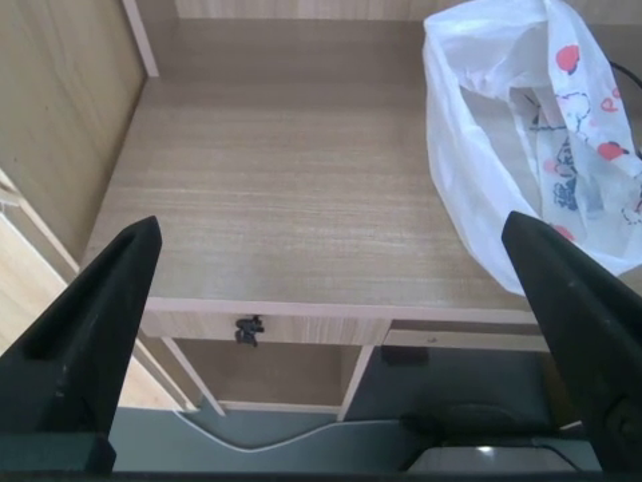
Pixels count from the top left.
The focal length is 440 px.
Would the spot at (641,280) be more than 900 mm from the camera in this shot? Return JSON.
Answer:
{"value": false}
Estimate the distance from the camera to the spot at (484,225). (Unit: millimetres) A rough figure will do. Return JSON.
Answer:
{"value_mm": 388}
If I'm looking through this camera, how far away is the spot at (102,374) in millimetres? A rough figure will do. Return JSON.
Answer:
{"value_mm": 88}
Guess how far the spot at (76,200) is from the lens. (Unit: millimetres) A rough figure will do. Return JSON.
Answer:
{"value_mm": 422}
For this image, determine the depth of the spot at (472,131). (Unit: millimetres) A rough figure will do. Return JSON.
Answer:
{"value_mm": 383}
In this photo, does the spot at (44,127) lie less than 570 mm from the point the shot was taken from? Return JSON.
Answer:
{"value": true}
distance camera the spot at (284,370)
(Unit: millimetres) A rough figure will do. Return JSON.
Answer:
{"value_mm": 927}
